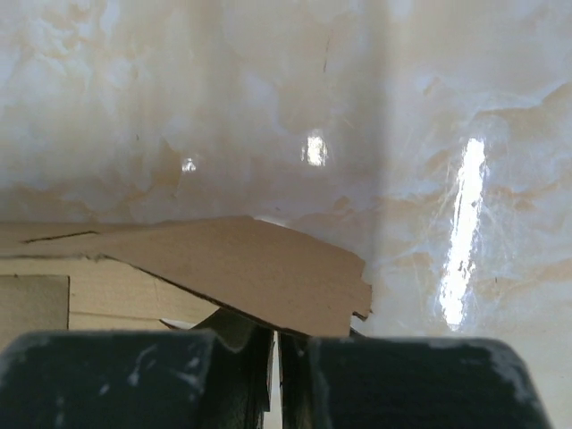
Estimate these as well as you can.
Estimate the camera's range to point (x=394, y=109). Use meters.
0.126 meters
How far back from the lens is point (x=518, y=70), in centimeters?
11.3 centimeters
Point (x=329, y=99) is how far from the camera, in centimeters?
13.0 centimeters
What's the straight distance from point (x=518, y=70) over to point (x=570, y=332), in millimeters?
96 millimeters
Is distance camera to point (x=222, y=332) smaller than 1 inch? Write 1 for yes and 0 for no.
0
